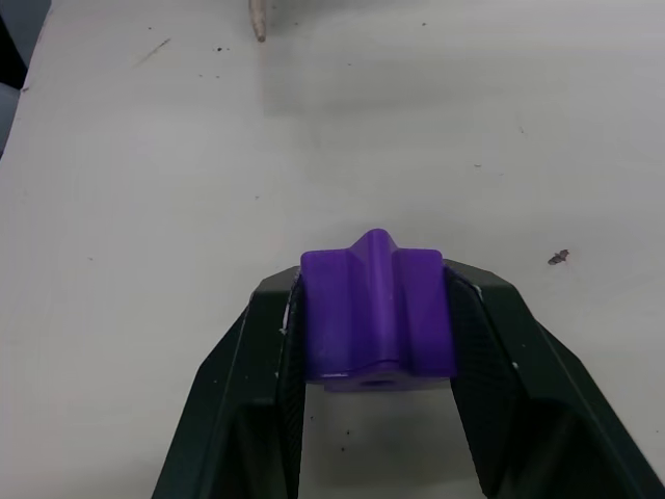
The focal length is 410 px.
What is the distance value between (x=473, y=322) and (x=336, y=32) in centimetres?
12.5

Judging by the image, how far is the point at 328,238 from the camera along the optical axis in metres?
0.114

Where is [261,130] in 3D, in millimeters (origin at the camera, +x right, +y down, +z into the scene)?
(-23, -37, 131)

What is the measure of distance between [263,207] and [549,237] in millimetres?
82

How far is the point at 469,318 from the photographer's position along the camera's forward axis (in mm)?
74

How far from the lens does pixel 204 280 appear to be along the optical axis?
10.8 cm

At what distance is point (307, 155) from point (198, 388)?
3.26 inches

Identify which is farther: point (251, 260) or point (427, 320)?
point (251, 260)

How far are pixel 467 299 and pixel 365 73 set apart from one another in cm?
9.8

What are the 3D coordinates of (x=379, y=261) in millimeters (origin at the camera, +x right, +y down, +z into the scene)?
(9, 3, 81)

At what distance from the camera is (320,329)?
0.081 metres

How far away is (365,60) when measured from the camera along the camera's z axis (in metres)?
0.146

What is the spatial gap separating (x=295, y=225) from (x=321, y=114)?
42mm

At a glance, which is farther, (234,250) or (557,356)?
(234,250)

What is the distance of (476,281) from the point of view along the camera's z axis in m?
0.078

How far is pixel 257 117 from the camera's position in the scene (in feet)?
0.436

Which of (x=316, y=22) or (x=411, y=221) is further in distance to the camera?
(x=316, y=22)

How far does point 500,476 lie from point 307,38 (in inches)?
5.77

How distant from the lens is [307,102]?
13.6 centimetres

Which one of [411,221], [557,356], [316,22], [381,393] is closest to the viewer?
[557,356]

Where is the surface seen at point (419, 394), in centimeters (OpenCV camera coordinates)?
(2.0, 3.4, 9.4)

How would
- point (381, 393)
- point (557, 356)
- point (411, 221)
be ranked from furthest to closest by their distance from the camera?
point (411, 221) > point (381, 393) > point (557, 356)

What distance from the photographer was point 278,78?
14.1cm
